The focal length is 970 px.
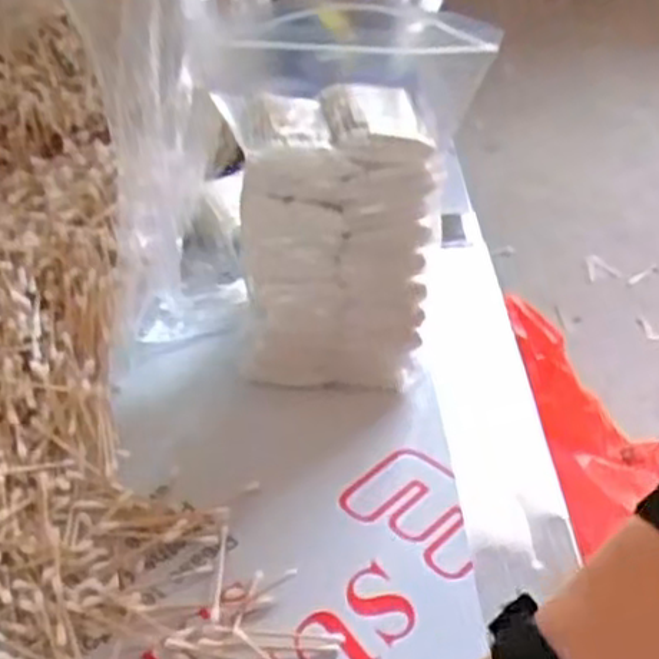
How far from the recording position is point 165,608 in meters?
0.510

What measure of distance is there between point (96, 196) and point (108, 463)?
20.4cm

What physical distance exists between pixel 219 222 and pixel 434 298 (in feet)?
0.717

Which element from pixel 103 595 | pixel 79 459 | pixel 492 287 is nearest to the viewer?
pixel 103 595

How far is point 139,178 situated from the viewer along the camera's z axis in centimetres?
68.6

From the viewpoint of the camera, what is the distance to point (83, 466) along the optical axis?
58.3cm

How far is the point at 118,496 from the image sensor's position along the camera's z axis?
0.569 m

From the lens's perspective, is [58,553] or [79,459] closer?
[58,553]

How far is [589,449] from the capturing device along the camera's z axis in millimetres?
864

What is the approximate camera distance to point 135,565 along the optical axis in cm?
53.9

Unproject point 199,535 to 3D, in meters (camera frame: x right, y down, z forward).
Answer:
(-0.074, 0.117, 0.552)

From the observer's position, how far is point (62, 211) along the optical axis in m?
0.666

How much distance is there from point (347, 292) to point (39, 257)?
0.200 m

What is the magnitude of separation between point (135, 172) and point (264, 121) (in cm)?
16.0

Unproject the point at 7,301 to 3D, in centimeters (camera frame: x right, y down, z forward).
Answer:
(-19.8, -1.7, 60.6)

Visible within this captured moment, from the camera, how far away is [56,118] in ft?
2.567

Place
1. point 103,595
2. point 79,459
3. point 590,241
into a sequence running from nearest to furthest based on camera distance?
point 103,595 < point 79,459 < point 590,241

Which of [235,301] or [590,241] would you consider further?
[590,241]

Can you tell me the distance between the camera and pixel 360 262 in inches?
23.54

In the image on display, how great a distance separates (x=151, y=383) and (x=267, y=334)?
0.102 metres

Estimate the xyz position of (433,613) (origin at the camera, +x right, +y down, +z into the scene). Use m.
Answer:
(0.056, 0.152, 0.515)

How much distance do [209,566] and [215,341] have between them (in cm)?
21.3

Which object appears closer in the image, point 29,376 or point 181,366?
point 29,376
